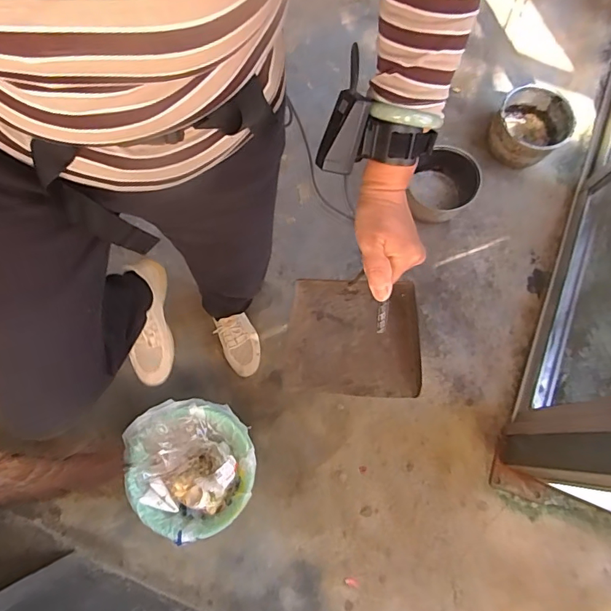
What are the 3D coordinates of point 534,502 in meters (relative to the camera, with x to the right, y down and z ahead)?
(0.567, 0.491, 1.168)

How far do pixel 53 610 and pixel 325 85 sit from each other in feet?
5.327

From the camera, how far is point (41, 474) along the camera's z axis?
0.736 meters

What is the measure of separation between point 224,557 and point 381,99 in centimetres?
107.4

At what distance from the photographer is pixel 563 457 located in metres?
1.003

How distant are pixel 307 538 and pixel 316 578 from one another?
89mm

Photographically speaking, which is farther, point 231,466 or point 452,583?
point 452,583

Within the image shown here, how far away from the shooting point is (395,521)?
1141 mm

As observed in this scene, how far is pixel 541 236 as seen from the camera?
140.9 cm

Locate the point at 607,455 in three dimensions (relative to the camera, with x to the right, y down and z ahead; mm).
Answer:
(564, 282, 888)

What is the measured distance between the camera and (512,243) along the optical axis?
4.628 feet

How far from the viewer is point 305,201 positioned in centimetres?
136.0

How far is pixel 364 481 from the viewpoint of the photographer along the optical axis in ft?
3.821

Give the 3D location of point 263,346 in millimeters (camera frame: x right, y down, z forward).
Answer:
(-117, 113, 1245)

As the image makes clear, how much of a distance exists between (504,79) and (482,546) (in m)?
1.389

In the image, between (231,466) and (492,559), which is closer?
(231,466)

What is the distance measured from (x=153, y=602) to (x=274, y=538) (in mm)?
299

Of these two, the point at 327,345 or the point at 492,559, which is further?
the point at 492,559

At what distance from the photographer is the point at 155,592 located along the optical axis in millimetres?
1046

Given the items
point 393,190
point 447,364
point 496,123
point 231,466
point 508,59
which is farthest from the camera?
point 508,59

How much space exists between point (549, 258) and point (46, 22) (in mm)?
1455

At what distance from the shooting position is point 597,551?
3.738ft

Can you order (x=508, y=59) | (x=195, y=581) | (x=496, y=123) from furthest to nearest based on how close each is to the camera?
(x=508, y=59) > (x=496, y=123) > (x=195, y=581)
